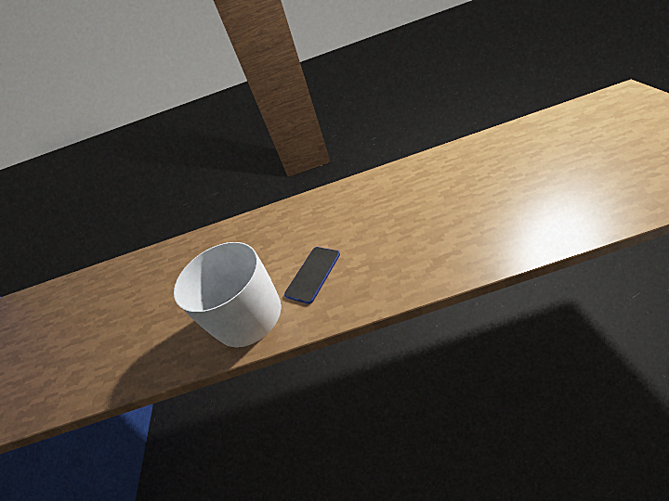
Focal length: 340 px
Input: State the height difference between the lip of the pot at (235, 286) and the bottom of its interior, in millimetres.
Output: 136 mm.
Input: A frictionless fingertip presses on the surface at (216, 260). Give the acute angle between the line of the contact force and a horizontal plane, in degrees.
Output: 1°.
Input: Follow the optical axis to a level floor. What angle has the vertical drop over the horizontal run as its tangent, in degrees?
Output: 44°.
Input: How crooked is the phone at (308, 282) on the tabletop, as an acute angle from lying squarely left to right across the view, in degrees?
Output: 64°.
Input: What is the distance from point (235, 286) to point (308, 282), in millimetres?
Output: 170 mm.
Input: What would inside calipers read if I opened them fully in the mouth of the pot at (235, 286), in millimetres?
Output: 163 mm.
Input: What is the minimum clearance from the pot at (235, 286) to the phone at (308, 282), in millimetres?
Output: 12 mm.
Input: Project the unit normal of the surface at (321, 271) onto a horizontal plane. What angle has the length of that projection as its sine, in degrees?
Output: 1°.
